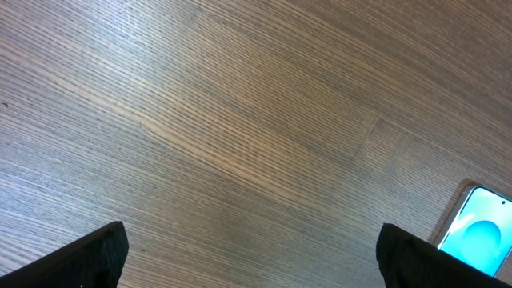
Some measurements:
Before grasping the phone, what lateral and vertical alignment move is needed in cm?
20 right, then 11 down
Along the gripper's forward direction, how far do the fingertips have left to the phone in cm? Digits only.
11
